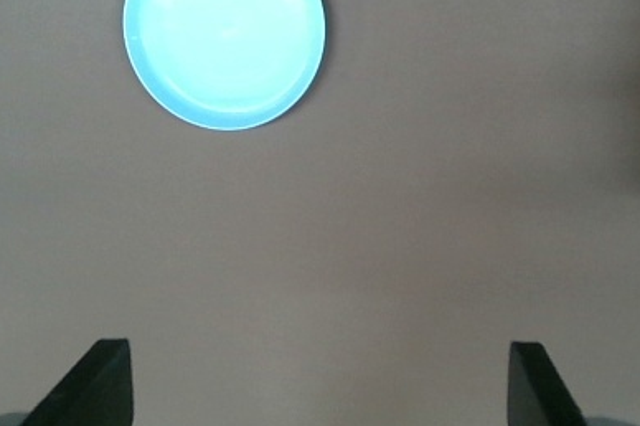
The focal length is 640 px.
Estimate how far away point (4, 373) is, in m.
0.682
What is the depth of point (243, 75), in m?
0.596
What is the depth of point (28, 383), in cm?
68.3
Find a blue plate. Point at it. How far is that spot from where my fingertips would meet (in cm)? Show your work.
Where the fingertips would meet: at (319, 377), depth ≈ 16.4 cm
Blue plate: at (225, 17), depth ≈ 58.7 cm
Forward = object depth - fingertip depth = 58.7 - 16.4 = 42.3 cm
Right of the fingertips ≈ -11.3 cm
Down from the fingertips ≈ -17.1 cm
Straight-line distance = √(forward² + right² + down²) = √(42.3² + (-11.3)² + (-17.1)²) = 47.0 cm
